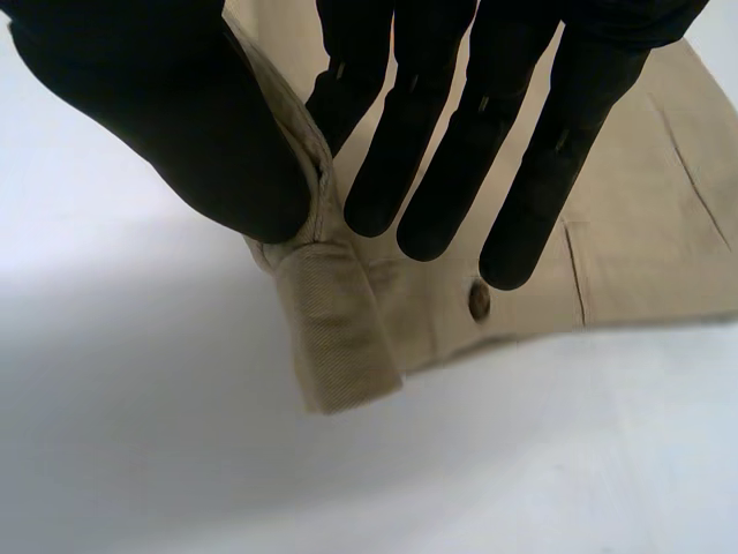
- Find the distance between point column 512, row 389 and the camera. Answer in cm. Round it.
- 25 cm.
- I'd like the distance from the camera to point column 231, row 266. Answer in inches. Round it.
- 9 in.
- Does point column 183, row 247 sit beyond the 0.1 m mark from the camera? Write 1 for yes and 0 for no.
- 1
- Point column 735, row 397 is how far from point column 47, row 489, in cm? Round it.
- 38 cm.
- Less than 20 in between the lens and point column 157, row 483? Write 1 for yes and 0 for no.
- 1
